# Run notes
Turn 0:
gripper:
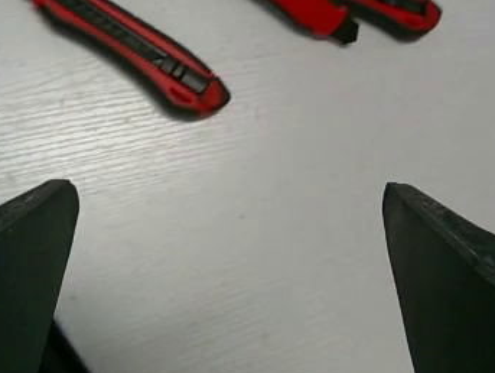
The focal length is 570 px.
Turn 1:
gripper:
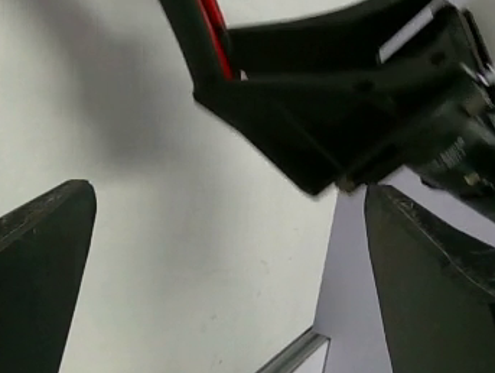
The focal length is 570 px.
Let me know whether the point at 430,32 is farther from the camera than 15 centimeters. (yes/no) Yes
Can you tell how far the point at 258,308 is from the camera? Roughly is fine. About 65 centimeters
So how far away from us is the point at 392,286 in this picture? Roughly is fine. About 13 centimeters
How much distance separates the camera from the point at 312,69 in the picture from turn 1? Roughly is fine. About 31 centimeters
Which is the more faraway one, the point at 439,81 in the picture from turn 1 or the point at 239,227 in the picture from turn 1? The point at 239,227 in the picture from turn 1
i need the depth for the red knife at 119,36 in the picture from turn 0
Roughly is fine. About 35 centimeters
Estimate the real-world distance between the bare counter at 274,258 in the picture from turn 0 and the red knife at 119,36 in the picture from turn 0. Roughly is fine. About 18 centimeters
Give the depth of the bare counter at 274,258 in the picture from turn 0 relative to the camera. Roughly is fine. About 39 centimeters
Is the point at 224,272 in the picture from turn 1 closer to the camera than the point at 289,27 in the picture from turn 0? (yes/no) No
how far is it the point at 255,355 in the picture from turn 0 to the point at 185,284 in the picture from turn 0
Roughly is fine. About 7 centimeters
